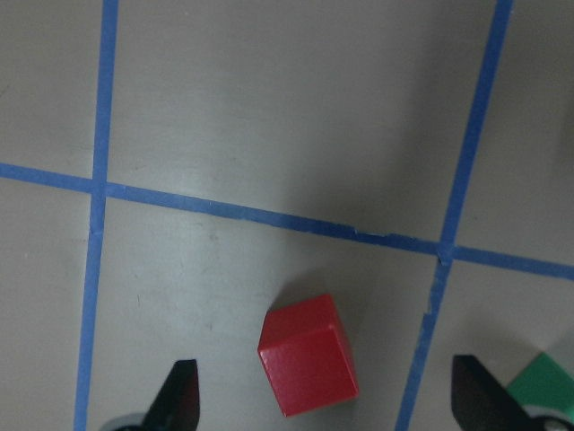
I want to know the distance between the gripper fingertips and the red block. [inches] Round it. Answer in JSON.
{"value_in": 3}

